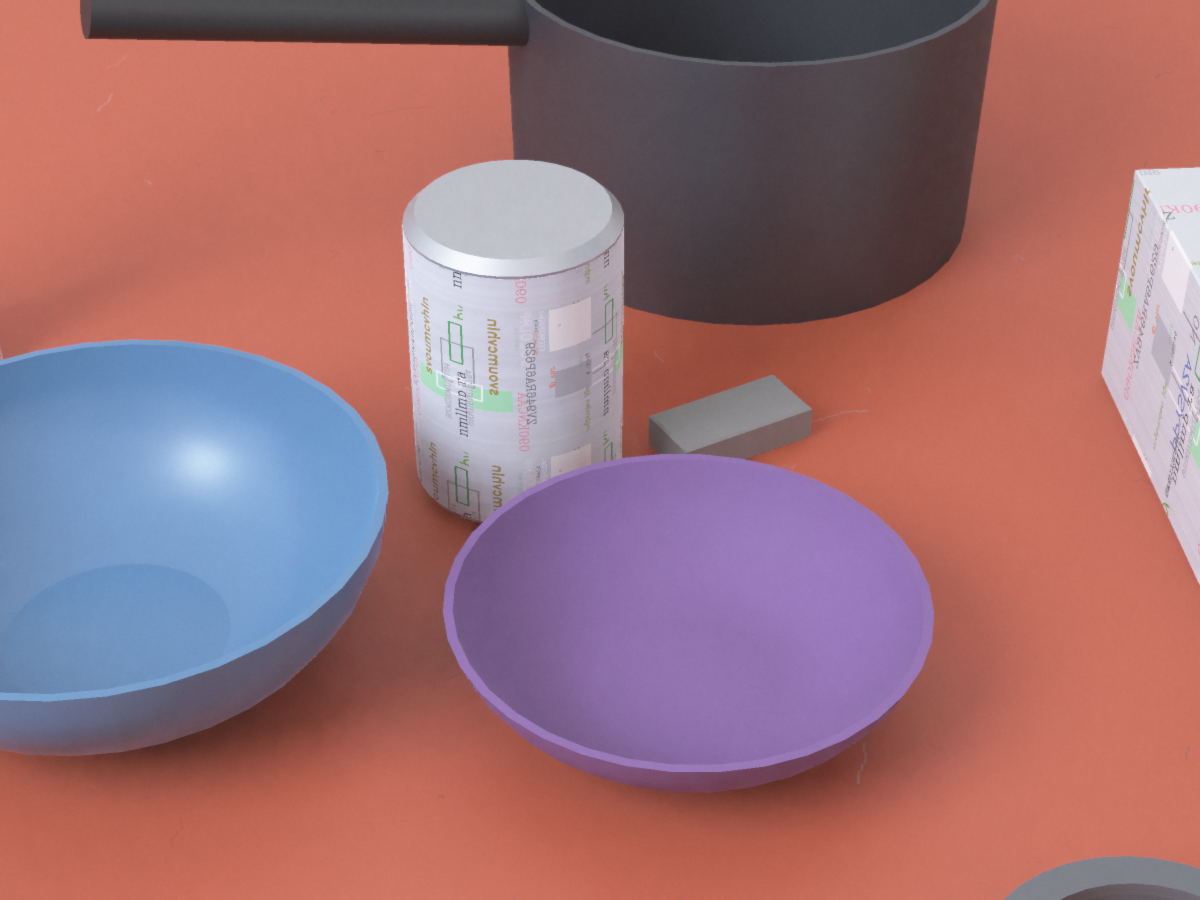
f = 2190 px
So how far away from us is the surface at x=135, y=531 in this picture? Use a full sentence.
The distance from the camera to the surface at x=135, y=531 is 75.6 centimeters.
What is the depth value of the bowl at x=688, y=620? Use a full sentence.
From where the picture was taken, the bowl at x=688, y=620 is about 72.2 centimeters away.
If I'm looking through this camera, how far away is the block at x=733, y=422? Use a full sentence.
The z-distance from the camera to the block at x=733, y=422 is 79.5 centimeters.
